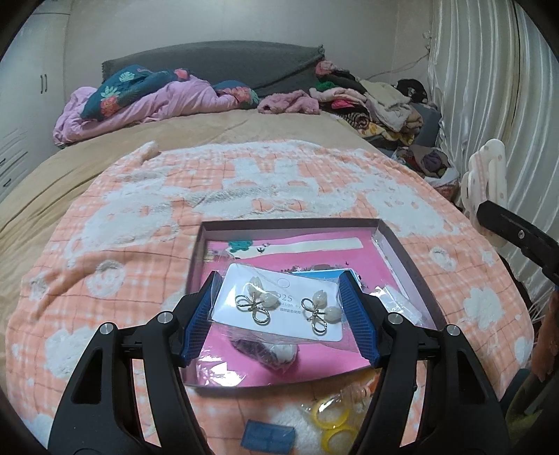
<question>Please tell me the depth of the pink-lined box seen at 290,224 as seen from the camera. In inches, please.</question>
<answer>About 13 in.</answer>
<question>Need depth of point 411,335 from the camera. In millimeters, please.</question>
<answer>About 61 mm.</answer>
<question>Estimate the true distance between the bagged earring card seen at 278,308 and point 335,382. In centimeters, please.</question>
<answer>About 17 cm.</answer>
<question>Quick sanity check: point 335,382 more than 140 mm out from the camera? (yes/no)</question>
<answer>Yes.</answer>
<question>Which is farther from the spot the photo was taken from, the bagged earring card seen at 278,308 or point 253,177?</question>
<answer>Point 253,177.</answer>
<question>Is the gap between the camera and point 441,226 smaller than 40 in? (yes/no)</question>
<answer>Yes.</answer>
